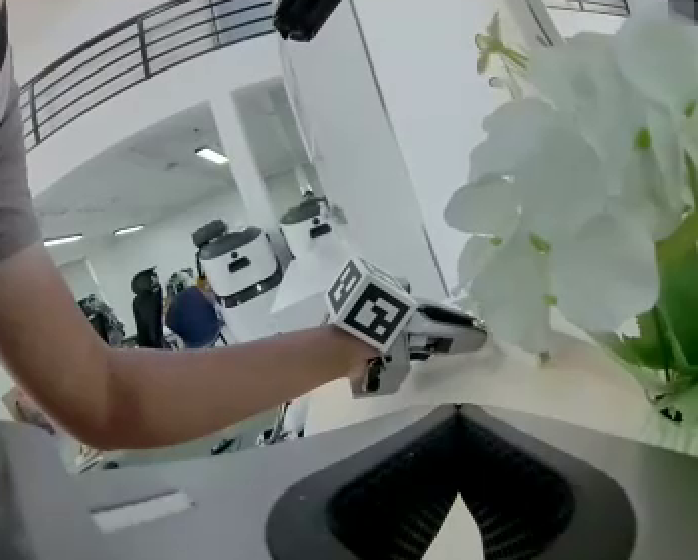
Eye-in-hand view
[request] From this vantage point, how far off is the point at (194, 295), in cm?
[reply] approximately 277.9 centimeters
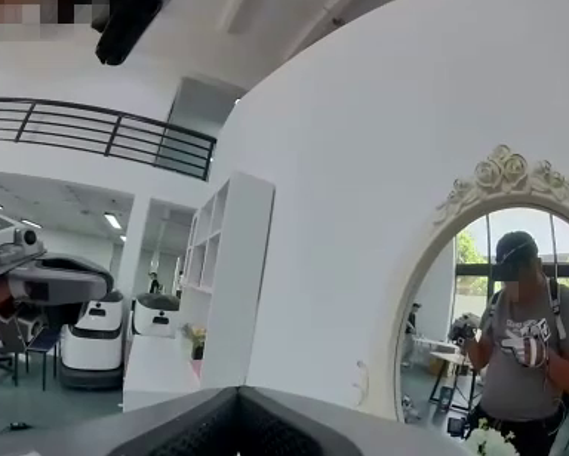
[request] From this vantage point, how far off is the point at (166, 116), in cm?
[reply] approximately 371.0 centimeters
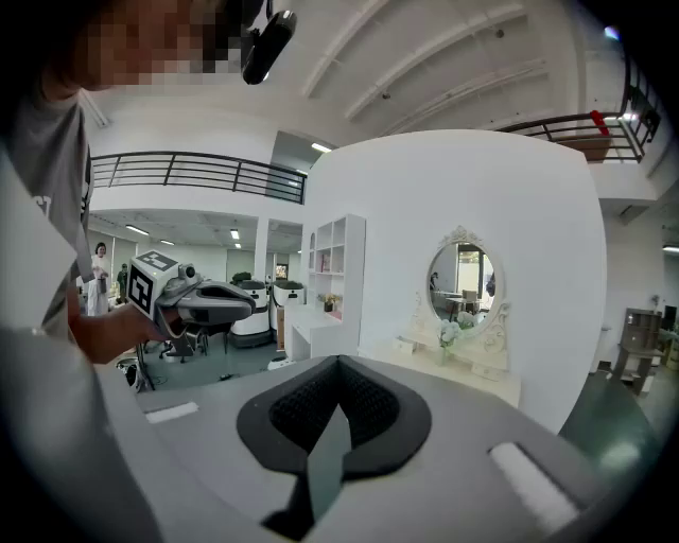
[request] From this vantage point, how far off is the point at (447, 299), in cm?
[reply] approximately 100.9 centimeters
